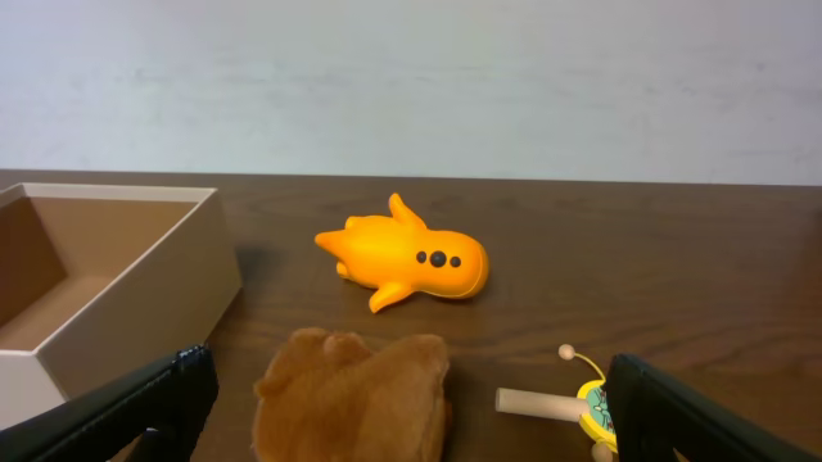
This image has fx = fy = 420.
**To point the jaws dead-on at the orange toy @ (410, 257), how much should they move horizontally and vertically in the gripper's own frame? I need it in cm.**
right by 0.1; down by 9.2

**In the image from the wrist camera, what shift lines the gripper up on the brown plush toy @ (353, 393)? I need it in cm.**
left by 2.7; down by 9.0

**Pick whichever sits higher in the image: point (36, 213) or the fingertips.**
point (36, 213)

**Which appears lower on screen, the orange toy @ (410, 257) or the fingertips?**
the fingertips

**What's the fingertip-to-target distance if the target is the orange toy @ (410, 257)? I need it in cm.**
24.9

